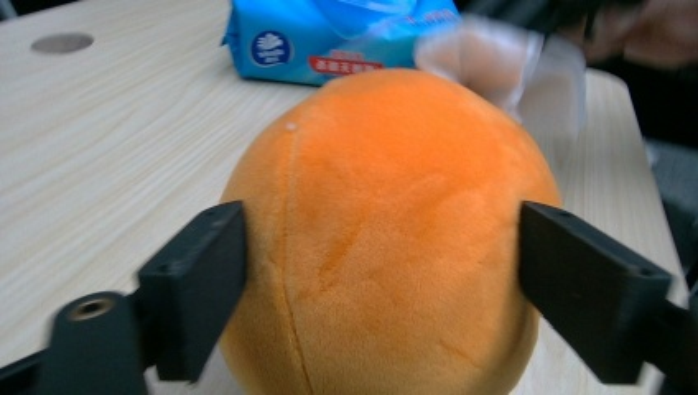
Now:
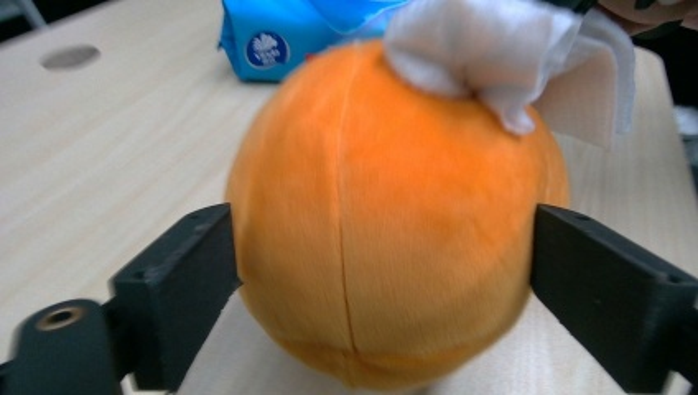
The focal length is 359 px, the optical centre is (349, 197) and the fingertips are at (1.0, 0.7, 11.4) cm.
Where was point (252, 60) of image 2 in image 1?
[256, 58]
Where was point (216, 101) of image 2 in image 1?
[216, 95]
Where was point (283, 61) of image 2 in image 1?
[286, 61]
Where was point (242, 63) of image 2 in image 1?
[245, 60]
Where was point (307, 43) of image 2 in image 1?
[311, 45]
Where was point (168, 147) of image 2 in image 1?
[168, 135]
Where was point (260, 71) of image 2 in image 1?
[262, 69]
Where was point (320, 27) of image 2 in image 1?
[325, 30]
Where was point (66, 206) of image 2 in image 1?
[61, 187]
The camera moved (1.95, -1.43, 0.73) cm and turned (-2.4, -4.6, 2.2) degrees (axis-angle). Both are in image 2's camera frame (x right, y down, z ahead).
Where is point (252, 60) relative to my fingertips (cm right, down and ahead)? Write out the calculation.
In image 1: (256, 58)
Lens distortion: small
Corrected for the turn = (256, 58) rotated by (2.4, 4.6, -2.2) degrees = (279, 46)
Disparity in x = 279 - 252 = 27 px
Pixels from centre = 279 - 349 = -70 px
Depth = (focal length * move right - pixels from centre * move ahead) / disparity = (359 * 1.95 - (-70) * 0.73) / 27 = (700.05 - (-51.1)) / 27 = 751.15 / 27 = 27.8 cm
Right of the camera ~ -7.5 cm
Down from the camera ~ -10.8 cm
From the fingertips = (right, down, depth) - fingertips = (-7.5, -10.8, 27.8) - (1.0, 0.7, 11.4) = (-8.5, -11.5, 16.4) cm
If I closed now, would that point be between the fingertips? no
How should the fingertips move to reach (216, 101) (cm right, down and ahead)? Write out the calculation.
In image 1: (216, 95)
Lens distortion: small
Corrected for the turn = (216, 95) rotated by (2.4, 4.6, -2.2) degrees = (242, 86)
Disparity in x = 242 - 216 = 26 px
Pixels from centre = 242 - 349 = -107 px
Depth = (focal length * move right - pixels from centre * move ahead) / disparity = (359 * 1.95 - (-107) * 0.73) / 26 = (700.05 - (-78.11)) / 26 = 778.16 / 26 = 29.9 cm
Right of the camera = (x - centre x) * depth / focal length = (216 - 349) * 29.9 / 359 = -11.1 cm
Down from the camera = (y - centre y) * depth / focal length = (101 - 197) * 29.9 / 359 = -8.0 cm
From the fingertips = (right, down, depth) - fingertips = (-11.1, -8.0, 29.9) - (1.0, 0.7, 11.4) = (-12.1, -8.7, 18.5) cm
If I closed now, would that point be between the fingertips? no
